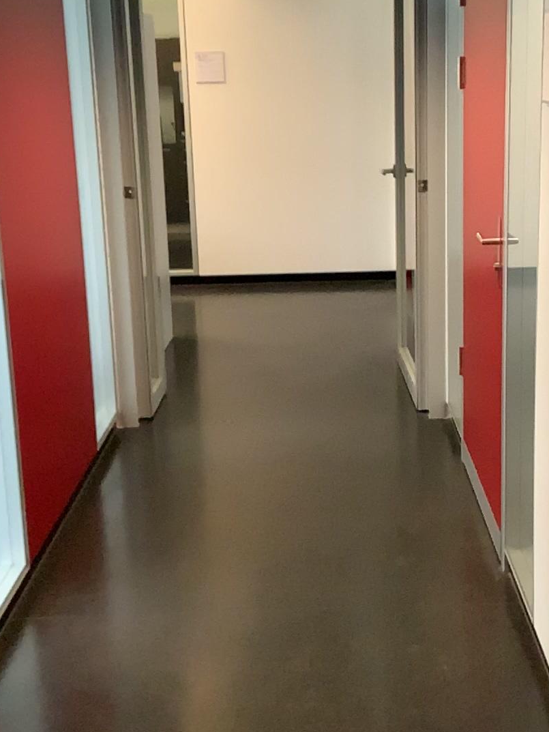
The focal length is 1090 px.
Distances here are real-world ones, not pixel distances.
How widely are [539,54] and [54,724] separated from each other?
6.83 feet

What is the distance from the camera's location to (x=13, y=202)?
3.45 meters

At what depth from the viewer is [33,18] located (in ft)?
12.0

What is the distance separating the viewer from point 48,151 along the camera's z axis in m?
3.79

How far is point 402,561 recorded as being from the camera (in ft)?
11.7

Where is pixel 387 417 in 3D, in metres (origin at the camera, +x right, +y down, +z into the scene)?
(0.51, 0.23, 4.90)

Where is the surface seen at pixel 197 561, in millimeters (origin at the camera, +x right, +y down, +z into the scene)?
(-250, 636, 3634)

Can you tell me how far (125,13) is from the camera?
15.5ft

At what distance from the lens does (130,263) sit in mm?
4945

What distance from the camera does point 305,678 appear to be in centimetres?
293

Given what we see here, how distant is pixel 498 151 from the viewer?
3323 mm

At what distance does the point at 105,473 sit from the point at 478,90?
2122 millimetres

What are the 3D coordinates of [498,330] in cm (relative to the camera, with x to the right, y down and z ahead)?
(70, -11, 335)

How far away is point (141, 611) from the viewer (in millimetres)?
3319
